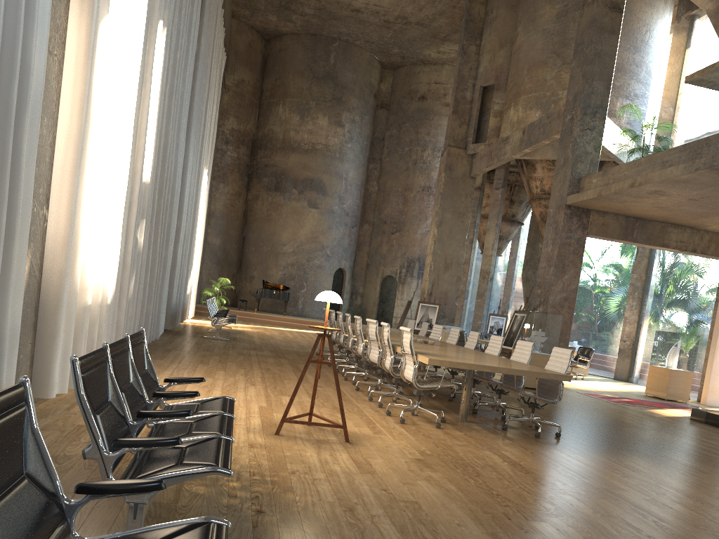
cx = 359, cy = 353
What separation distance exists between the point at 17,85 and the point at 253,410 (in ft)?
11.8

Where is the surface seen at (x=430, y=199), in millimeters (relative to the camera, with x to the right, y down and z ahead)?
(3016, -6488, 26116)

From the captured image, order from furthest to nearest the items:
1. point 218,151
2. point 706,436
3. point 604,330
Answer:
1. point 604,330
2. point 218,151
3. point 706,436

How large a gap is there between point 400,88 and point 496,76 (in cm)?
877

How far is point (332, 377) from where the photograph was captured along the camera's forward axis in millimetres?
9788

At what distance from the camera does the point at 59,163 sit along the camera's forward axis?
4924 mm

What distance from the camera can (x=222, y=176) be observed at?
24788 millimetres

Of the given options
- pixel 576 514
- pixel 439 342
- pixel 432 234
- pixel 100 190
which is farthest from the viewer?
pixel 432 234

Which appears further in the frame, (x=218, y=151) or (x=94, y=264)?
(x=218, y=151)

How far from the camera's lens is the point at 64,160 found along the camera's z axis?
4.92m

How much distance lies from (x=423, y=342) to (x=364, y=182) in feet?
63.0

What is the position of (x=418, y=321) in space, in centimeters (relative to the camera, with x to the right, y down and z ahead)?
(175, -92, 1822)

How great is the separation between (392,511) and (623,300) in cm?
3591

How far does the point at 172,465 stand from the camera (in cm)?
279

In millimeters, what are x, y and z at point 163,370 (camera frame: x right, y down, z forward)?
(-2560, 227, 8078)

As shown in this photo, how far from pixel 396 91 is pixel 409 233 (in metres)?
6.31

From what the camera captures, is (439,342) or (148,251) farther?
(439,342)

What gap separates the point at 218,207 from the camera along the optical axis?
24846 millimetres

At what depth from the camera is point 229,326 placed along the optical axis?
18.5 metres

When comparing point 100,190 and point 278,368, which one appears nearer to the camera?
point 100,190

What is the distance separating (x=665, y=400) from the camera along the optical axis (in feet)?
45.7

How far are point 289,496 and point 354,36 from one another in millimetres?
24487

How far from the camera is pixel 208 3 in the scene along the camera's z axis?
43.9 ft
